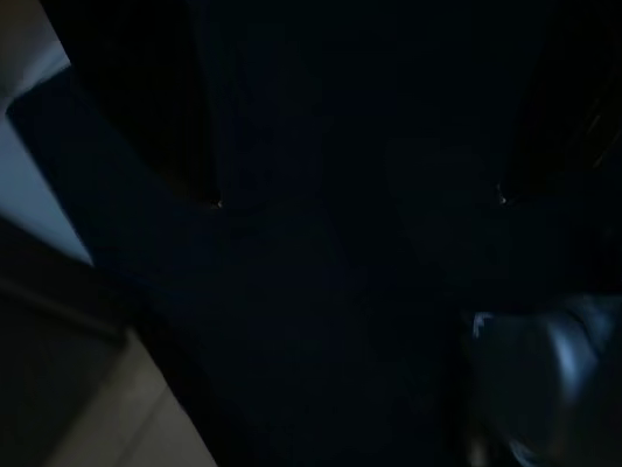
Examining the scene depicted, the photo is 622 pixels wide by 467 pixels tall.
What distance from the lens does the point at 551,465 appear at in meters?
0.268

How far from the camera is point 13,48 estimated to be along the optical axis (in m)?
0.849

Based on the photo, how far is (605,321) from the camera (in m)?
0.258

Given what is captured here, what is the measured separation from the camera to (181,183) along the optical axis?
96mm
